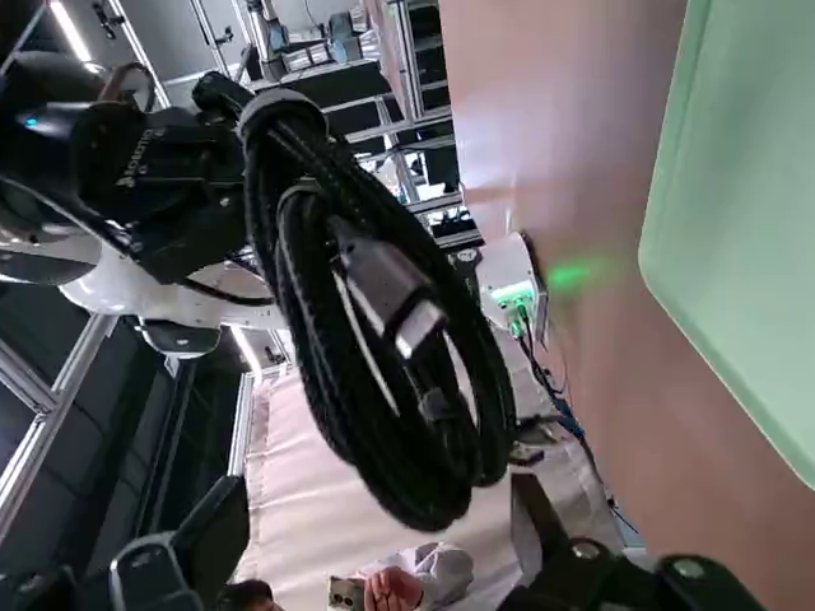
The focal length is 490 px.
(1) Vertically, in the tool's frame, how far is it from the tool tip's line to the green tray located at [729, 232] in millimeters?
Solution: 86 mm up
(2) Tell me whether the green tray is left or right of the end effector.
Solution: Right
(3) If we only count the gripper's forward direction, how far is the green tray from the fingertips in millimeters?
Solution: 230 mm
